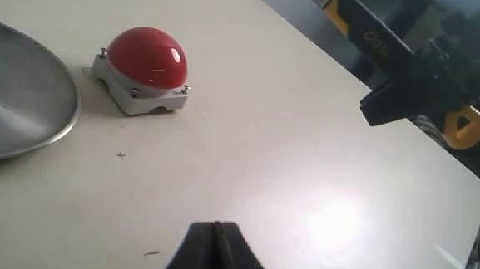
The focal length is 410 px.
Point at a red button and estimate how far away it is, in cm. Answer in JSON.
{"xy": [144, 53], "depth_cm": 42.7}
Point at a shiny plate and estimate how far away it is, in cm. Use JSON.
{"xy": [12, 99], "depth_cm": 37.3}
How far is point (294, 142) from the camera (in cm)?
57.6
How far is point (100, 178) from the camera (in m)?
0.356
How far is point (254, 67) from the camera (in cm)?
70.7
